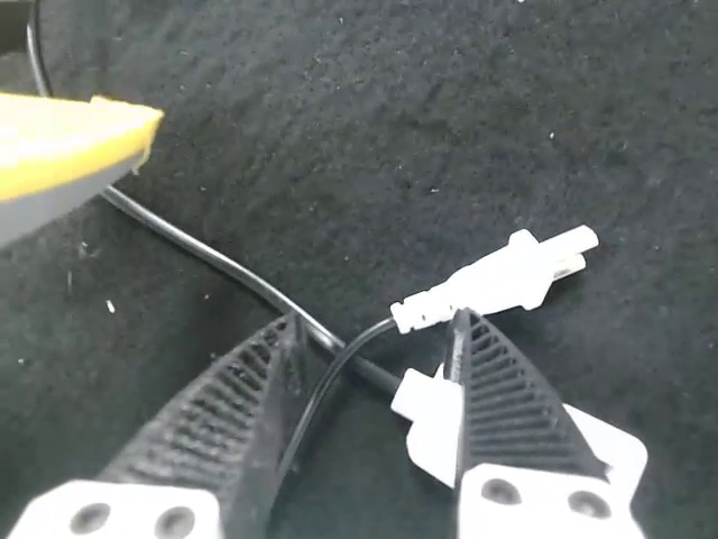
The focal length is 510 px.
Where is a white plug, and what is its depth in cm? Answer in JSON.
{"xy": [514, 275], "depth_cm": 13.2}
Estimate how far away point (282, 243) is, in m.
0.15
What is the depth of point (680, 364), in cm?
13.4
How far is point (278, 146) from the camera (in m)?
0.15
